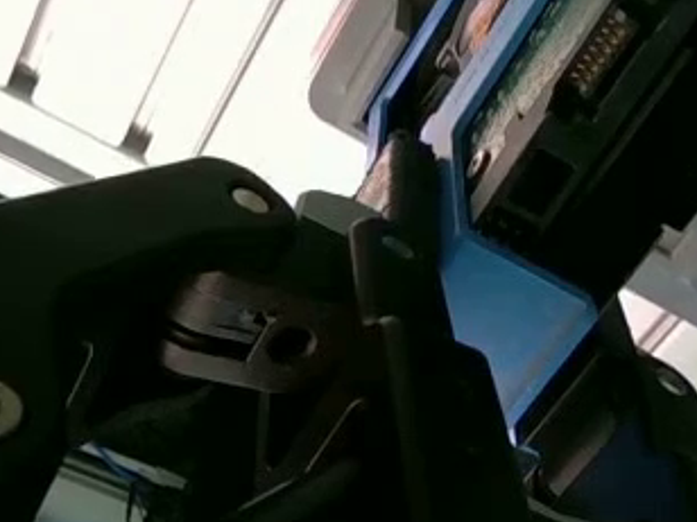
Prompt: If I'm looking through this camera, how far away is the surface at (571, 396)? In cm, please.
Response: 12.8 centimetres

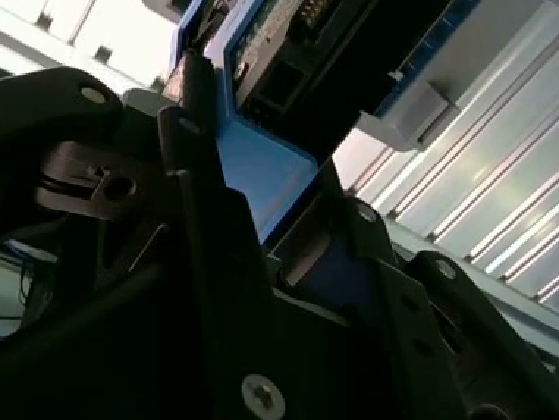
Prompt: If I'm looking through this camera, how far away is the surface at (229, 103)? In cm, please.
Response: 13.5 centimetres

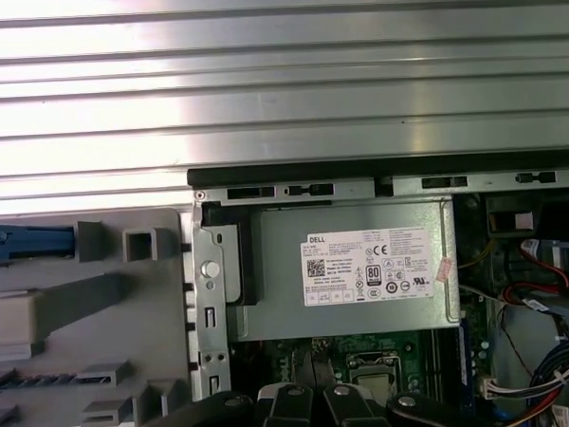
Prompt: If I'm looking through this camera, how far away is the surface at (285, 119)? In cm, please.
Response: 38.4 centimetres

